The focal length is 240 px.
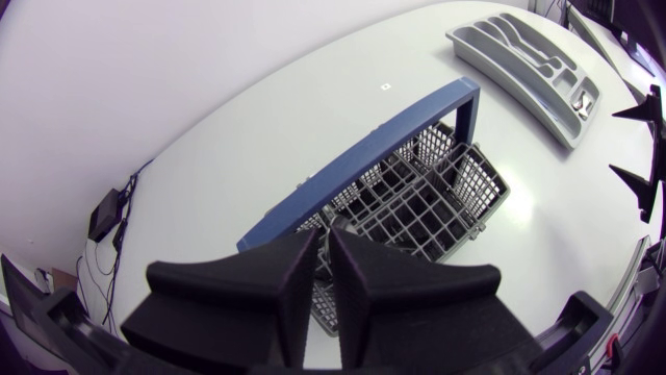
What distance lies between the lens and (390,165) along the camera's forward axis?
230 millimetres

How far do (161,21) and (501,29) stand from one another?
2.772 feet

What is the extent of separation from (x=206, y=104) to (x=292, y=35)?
0.31 metres

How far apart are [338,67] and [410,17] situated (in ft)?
1.02

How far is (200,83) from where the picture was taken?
551 mm

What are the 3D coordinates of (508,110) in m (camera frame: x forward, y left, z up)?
(0.331, -0.346, 0.110)

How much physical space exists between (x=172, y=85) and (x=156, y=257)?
44.4 cm

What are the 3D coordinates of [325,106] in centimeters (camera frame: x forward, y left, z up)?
(47.5, -0.4, 13.0)

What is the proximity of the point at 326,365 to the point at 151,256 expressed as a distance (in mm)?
474

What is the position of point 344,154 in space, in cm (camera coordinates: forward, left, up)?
(13.4, -1.2, 0.9)

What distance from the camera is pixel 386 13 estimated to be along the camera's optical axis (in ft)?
1.94

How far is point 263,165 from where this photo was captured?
0.45 meters

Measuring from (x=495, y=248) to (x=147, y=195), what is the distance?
0.82m

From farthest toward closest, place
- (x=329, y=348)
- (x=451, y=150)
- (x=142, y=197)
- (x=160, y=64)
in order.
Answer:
(x=142, y=197)
(x=160, y=64)
(x=329, y=348)
(x=451, y=150)

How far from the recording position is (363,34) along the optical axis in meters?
0.57

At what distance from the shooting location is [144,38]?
0.38 m

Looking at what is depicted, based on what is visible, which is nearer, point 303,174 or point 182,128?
point 303,174

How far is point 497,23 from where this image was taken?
15.53 inches

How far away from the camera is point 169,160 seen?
59.1cm

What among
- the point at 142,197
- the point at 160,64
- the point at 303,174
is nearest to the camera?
the point at 303,174

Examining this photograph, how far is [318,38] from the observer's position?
0.59 metres

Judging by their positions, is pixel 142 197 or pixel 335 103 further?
pixel 142 197

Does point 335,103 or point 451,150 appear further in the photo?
point 335,103
